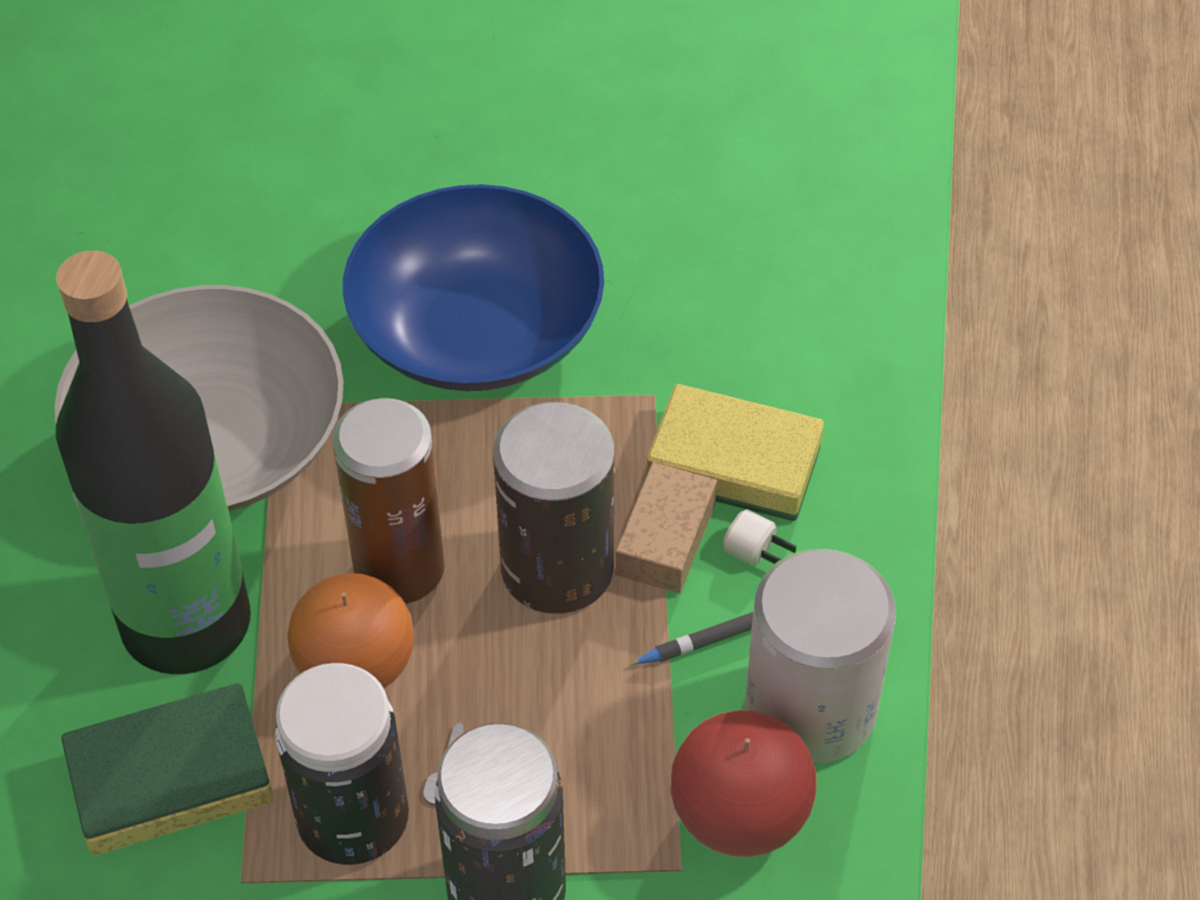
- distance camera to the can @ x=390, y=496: 1.21 metres
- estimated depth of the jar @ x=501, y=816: 1.08 metres
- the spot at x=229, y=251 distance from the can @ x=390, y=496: 0.33 metres
